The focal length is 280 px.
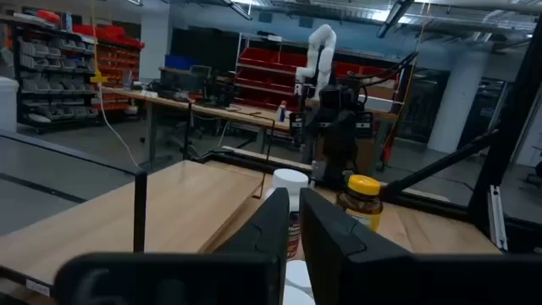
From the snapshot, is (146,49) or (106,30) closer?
(106,30)

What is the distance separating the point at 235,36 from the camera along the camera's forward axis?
441.5 cm

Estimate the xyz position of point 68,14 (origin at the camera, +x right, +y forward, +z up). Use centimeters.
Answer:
(-258.6, 342.5, 177.4)

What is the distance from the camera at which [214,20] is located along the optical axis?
4.600 meters

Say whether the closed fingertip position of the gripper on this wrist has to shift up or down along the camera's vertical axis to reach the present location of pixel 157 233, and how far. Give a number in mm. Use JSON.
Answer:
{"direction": "down", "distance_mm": 82}

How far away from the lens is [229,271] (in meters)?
0.034

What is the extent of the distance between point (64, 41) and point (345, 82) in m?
4.253

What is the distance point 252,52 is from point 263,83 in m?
0.723

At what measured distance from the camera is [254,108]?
3147 millimetres

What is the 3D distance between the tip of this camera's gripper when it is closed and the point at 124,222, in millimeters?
337

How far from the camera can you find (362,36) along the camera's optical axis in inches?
176.32

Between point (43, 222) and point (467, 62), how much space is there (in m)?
5.437

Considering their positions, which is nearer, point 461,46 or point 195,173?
point 195,173

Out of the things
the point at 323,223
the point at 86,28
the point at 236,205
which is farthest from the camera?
the point at 86,28

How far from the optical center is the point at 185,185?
506 millimetres

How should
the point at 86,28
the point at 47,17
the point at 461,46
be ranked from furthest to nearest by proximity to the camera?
the point at 461,46 → the point at 86,28 → the point at 47,17

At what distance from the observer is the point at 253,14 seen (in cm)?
456.8

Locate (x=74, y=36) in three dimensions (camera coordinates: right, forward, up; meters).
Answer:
(-2.594, 3.538, 1.557)

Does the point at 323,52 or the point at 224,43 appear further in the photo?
the point at 224,43

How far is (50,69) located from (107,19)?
4.276ft

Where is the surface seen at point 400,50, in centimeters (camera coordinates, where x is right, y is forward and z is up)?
(207.4, 441.3, 170.0)

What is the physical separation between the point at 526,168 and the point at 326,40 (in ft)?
12.452

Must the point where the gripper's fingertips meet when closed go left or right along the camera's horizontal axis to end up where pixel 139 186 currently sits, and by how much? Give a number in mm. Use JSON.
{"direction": "left", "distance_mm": 105}

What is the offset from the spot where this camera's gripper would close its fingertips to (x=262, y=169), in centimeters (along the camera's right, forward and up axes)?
(-4.0, 71.2, -2.4)

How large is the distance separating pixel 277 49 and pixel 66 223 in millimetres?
4062

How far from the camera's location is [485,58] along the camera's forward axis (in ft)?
13.949

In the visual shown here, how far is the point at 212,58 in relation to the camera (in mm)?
4451
